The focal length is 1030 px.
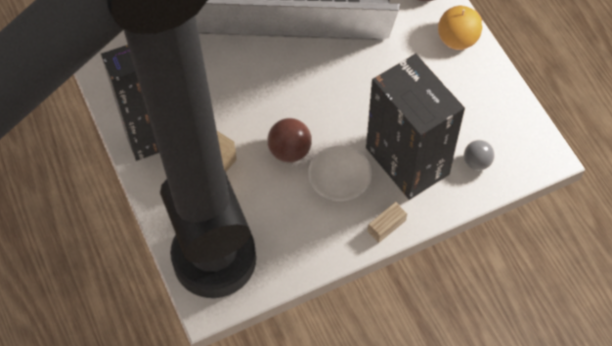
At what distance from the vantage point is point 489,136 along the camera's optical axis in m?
1.334

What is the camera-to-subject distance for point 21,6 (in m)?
2.423

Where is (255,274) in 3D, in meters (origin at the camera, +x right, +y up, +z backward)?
(-0.061, -0.122, -1.244)

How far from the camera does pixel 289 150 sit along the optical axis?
4.183ft

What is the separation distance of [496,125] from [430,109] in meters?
0.207

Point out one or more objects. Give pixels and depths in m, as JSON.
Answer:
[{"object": "block", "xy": [387, 222], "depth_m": 1.251}]

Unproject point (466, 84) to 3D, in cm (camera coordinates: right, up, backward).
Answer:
(21.5, 11.8, -137.3)

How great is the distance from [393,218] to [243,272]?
194 mm

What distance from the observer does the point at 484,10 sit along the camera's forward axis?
241.0 cm

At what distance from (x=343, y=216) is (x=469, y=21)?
0.316 meters

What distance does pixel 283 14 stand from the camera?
1.243 metres

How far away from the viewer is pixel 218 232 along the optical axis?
109.6 centimetres

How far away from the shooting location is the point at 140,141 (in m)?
1.284

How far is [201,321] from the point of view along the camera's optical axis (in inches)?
47.88
